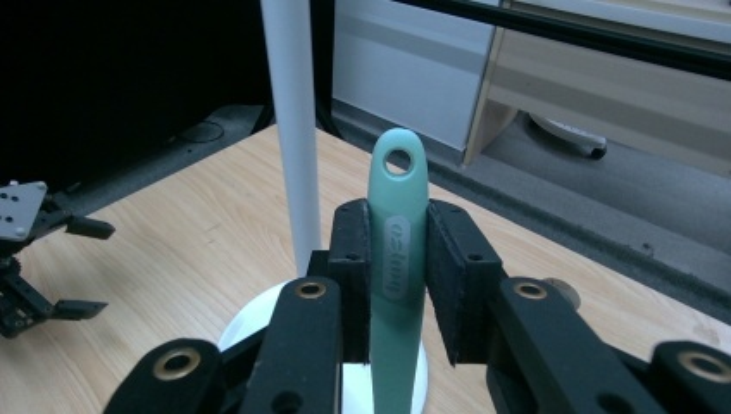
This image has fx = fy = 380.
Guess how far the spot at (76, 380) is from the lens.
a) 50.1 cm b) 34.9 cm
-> b
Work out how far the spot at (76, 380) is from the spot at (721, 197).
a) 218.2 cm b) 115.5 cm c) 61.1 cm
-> a
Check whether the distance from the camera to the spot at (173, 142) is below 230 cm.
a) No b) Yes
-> b
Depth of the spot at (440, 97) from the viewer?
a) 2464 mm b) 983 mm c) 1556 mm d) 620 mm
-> c
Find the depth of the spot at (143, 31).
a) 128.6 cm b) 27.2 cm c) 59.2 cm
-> a
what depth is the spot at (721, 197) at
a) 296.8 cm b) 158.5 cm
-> b
